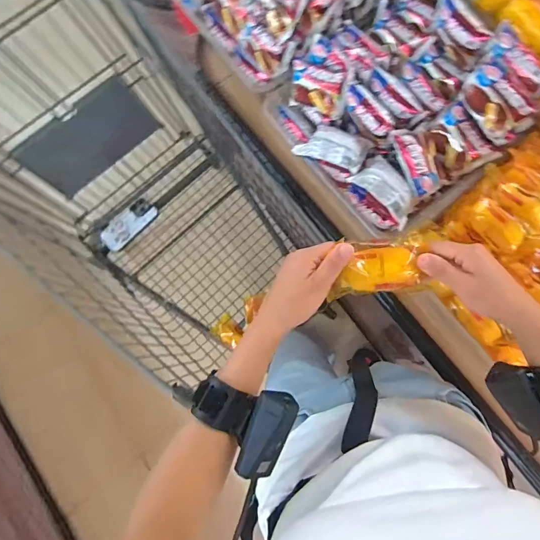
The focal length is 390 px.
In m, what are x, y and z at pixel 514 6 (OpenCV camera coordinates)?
(0.312, -0.336, 0.427)

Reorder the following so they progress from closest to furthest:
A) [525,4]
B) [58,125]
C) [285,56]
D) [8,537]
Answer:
[525,4] < [285,56] < [58,125] < [8,537]

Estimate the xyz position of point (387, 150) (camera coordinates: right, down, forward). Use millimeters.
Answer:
(177, -178, 542)

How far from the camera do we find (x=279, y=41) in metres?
0.542

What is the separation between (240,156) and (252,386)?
0.777 m

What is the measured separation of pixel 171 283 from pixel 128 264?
128 mm

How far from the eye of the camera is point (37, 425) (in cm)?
134.6

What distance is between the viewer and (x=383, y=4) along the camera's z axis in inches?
21.01

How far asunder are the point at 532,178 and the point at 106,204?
0.933 metres

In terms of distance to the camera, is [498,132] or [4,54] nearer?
[498,132]

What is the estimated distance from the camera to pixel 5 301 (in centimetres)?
137.6

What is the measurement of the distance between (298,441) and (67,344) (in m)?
1.115

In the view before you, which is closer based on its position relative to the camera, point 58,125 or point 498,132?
point 498,132

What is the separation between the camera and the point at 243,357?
37.2 cm

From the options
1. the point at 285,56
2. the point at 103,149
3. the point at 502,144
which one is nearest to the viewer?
the point at 502,144

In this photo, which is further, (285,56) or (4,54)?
(4,54)

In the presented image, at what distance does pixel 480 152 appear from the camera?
1.643ft

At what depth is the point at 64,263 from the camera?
0.831 m

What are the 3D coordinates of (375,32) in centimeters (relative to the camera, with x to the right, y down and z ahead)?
(16.3, -36.4, 54.5)

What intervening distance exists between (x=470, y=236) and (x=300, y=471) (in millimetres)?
359

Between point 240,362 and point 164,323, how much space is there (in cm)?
62.0

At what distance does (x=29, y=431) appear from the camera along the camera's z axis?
1343 millimetres

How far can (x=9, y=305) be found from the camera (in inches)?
53.98
